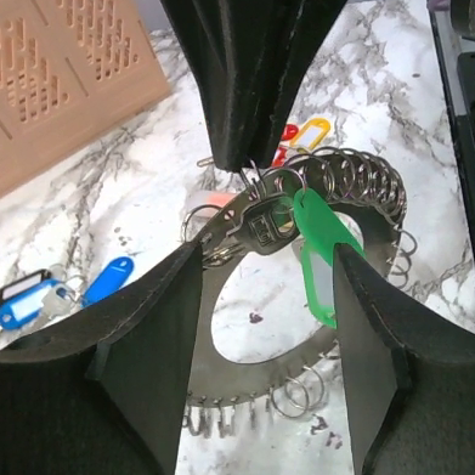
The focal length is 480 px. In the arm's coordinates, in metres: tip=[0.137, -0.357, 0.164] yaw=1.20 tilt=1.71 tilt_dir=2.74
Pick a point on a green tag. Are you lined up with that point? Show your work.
Green tag: at (321, 227)
Going straight down, the gripper lands at: (336, 439)
Offset right in the picture ~ 0.016 m (as if seen from straight overhead; perspective puts the point's pixel left of the landing spot)
Offset up in the picture ~ 0.022 m
Picture right, in the arm's axes = (cos(yaw), sin(yaw)) = (cos(1.20), sin(1.20)) = (0.362, 0.932)
Picture up, in the arm's axes = (-sin(yaw), cos(yaw)) = (-0.932, 0.362)
Move = offset right * picture right + offset up * picture up = 0.016 * (0.362, 0.932) + 0.022 * (-0.932, 0.362) = (-0.015, 0.023) m
Target = tip + move = (0.137, -0.357) + (-0.015, 0.023) = (0.122, -0.334) m
Length of the move = sqrt((-0.015)**2 + 0.023**2) = 0.027 m
Lined up (within 0.02 m)? 0.027 >= 0.02, so no
